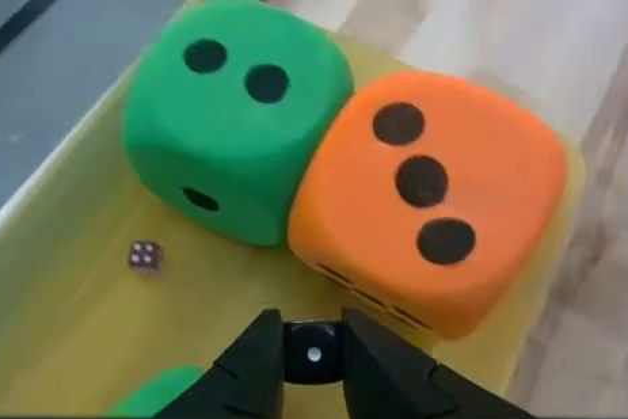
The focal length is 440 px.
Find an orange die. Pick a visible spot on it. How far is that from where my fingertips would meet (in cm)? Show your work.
Where the fingertips would meet: at (314, 325), depth ≈ 11.0 cm
Orange die: at (434, 182), depth ≈ 14.8 cm
Forward = object depth - fingertip depth = 14.8 - 11.0 = 3.8 cm
Right of the fingertips ≈ 4.4 cm
Down from the fingertips ≈ -4.1 cm
Distance = √(forward² + right² + down²) = √(3.8² + 4.4² + (-4.1)²) = 7.1 cm
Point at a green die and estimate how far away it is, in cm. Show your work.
Location: (240, 88)
Edges: (137, 71), (315, 150)
Span in pixels = √((315 - 137)² + (150 - 71)²) = 195 px
Actual span ≈ 7.9 cm
Depth = focal length × actual span / span in pixels = 440 × 7.9 / 195 = 17.8 cm
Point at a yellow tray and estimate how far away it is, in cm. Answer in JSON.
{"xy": [42, 331], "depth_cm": 22.0}
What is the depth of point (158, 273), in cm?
23.1
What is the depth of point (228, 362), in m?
0.07
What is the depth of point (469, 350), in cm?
21.6
